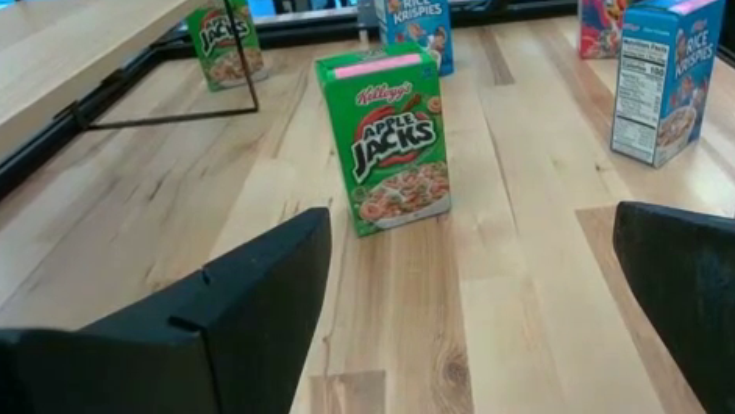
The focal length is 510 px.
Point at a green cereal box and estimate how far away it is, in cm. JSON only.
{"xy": [379, 83], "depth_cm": 31.2}
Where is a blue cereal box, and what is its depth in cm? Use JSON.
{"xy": [671, 32], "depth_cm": 34.4}
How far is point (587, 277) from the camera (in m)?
0.31
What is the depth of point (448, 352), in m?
0.27
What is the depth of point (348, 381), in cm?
26.4
